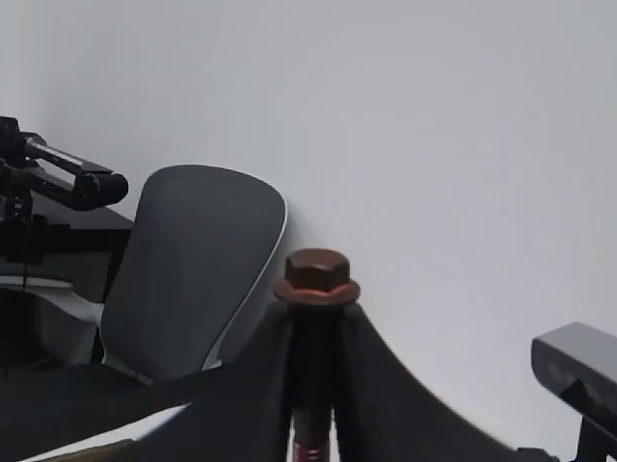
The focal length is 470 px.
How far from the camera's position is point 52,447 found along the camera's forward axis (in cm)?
49.3

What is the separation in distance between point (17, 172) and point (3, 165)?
45mm

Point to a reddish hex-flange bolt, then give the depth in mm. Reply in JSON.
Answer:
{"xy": [316, 289], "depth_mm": 102}

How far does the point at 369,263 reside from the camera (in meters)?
0.890

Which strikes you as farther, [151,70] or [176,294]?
[151,70]

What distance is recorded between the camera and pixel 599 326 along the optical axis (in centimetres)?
65.6

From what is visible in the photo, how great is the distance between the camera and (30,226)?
45.84 inches

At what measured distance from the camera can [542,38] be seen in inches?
28.06

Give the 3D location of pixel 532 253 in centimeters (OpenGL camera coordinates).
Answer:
(33.2, -6.4, -71.3)

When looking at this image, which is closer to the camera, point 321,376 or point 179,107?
point 321,376

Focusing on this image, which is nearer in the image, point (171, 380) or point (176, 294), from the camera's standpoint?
point (171, 380)

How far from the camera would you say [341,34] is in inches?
36.89

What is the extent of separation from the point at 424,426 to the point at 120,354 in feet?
4.112

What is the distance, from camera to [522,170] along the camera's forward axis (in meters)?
0.725

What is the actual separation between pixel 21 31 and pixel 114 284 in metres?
1.337

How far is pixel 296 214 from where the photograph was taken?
3.300ft

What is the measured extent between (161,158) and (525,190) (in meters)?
0.957

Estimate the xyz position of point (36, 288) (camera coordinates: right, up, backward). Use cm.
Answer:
(-64.5, -18.4, -113.5)
